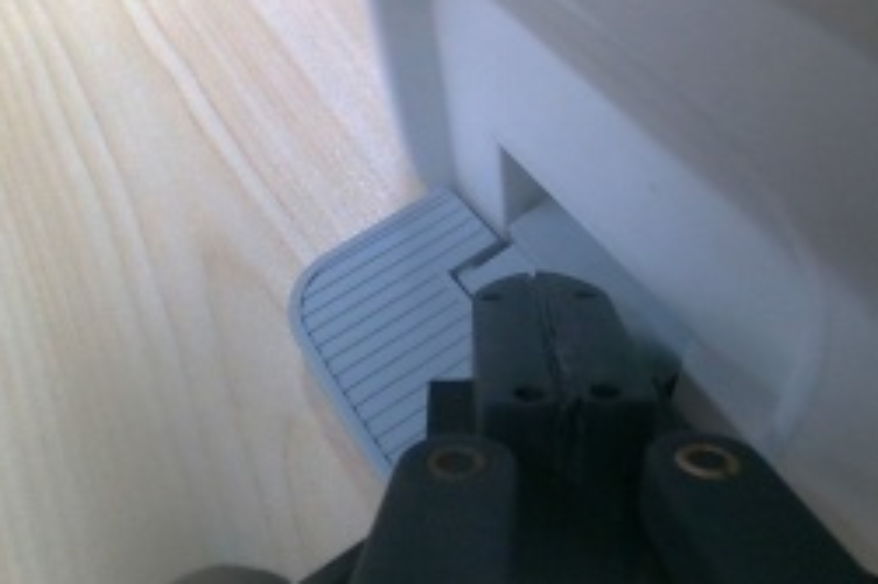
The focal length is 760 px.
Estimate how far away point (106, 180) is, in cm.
16.1
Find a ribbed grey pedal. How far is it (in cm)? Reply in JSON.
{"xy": [379, 309], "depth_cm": 13.6}
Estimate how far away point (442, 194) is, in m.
0.148
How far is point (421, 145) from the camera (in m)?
0.141
